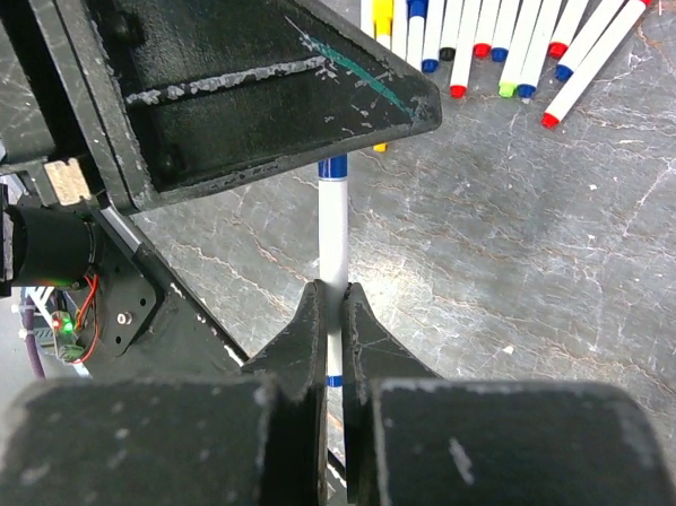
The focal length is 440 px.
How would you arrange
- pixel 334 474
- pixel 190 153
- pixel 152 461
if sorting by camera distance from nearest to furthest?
pixel 152 461, pixel 334 474, pixel 190 153

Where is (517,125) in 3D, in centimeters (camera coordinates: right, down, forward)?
(10.1, -7.1, 24.5)

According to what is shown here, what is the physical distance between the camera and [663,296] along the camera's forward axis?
21.2 cm

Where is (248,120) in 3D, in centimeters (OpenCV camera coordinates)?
(-2.2, -3.3, 10.9)

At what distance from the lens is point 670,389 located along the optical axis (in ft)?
0.684

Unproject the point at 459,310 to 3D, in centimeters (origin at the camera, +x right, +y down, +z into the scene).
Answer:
(7.0, 3.3, 25.2)

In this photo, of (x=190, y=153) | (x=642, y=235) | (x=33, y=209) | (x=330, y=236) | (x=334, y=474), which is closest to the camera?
(x=334, y=474)

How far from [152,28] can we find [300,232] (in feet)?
0.669

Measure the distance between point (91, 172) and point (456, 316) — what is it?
205mm

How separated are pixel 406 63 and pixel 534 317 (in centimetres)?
17.1

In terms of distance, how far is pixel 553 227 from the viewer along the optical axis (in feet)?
0.768

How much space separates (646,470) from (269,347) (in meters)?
0.071

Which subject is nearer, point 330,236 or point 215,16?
point 215,16

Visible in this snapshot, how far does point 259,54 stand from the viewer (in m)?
0.106

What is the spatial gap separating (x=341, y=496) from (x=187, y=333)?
27.3cm

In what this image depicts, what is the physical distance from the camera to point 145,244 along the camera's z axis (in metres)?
0.357

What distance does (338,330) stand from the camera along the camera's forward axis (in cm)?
10.1

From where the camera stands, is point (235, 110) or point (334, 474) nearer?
point (334, 474)

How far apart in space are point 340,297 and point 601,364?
168mm

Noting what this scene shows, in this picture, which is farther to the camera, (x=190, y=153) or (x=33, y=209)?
(x=33, y=209)

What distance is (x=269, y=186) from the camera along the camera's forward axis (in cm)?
31.1

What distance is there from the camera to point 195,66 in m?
0.103

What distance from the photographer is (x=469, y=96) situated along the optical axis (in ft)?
0.841
